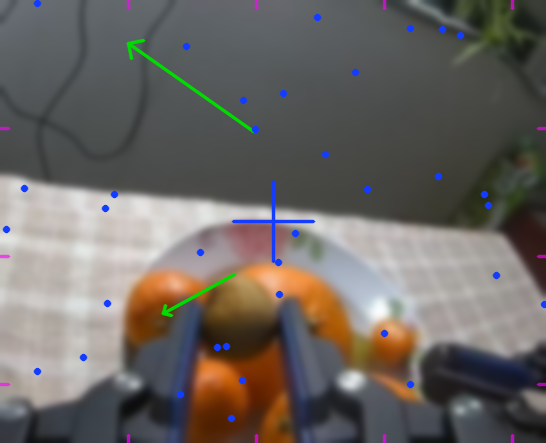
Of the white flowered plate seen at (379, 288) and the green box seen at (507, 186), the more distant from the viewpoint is the green box.
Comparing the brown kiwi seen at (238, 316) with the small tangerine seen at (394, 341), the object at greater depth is the small tangerine.
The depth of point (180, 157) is 0.58 meters.
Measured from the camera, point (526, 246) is 0.79 meters away.
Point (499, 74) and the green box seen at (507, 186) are 0.31 meters apart.
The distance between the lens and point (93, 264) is 0.21 meters.
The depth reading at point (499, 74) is 0.60 meters.
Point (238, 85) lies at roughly 0.51 meters from the camera.
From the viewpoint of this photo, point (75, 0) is 0.34 meters away.
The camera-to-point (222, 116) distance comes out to 0.55 meters.
